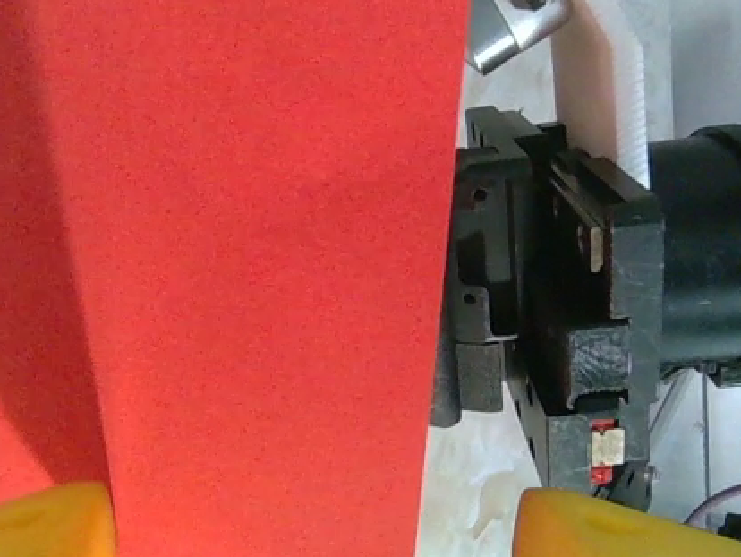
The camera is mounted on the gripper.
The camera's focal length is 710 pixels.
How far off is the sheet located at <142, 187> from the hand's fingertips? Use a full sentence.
The distance separating the sheet located at <142, 187> from the fingertips is 4.9 centimetres.
